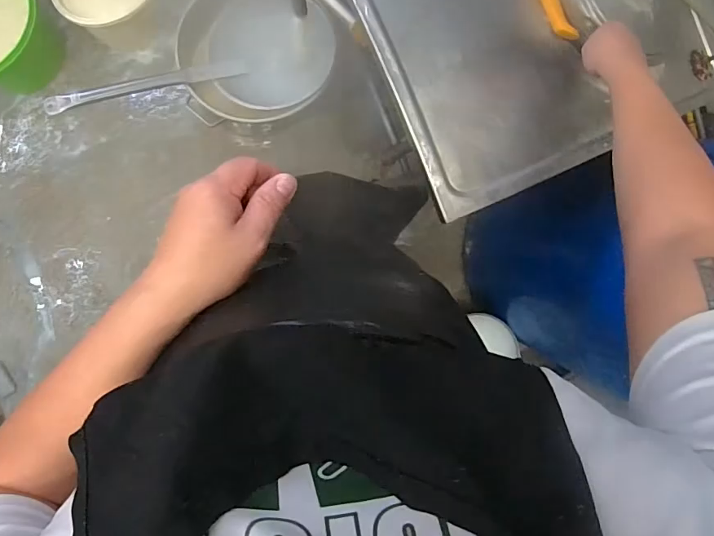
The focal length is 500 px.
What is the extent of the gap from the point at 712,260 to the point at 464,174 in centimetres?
42.5

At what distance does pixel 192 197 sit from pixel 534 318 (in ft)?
3.066

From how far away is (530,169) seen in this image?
0.687 metres

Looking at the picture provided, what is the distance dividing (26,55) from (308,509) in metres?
1.505

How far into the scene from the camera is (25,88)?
116.7 centimetres

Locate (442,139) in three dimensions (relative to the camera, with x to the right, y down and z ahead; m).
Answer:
(0.118, -0.170, 0.656)

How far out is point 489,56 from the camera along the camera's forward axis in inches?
25.94

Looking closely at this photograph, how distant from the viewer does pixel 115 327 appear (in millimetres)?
332

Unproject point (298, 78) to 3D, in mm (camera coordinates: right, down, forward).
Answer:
(-124, -422, 1063)

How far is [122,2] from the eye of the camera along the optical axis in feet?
3.182

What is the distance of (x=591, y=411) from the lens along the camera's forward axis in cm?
21.0

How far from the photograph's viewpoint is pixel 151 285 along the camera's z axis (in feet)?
1.102

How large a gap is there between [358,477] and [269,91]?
1.021 metres

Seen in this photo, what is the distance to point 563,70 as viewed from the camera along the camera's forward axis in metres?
0.692

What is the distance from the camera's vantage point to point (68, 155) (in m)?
1.227

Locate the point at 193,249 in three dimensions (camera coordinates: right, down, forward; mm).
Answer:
(-114, -12, 339)
